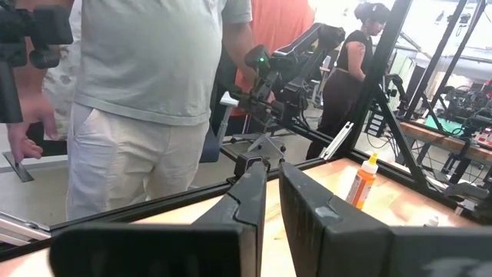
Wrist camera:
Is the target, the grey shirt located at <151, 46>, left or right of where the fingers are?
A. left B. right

A. left

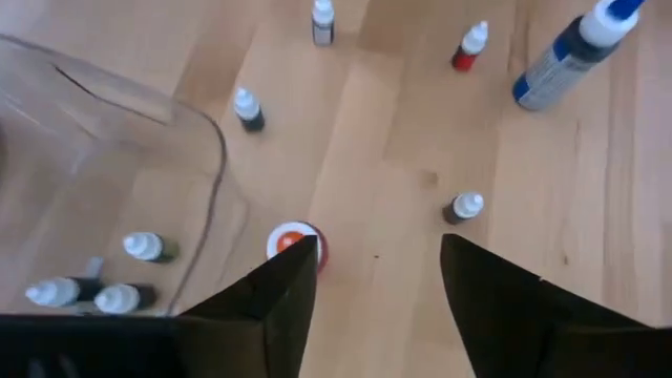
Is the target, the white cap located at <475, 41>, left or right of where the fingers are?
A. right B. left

A. right

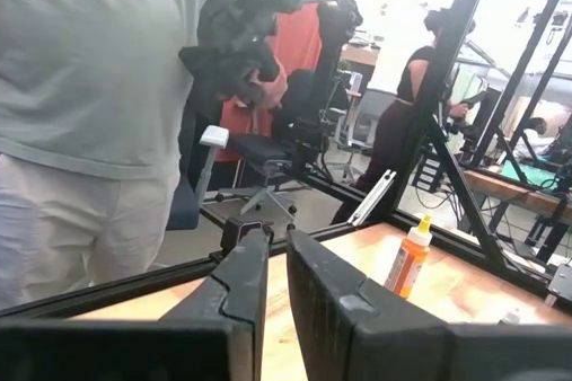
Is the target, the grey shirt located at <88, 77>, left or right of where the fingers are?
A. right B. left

B. left

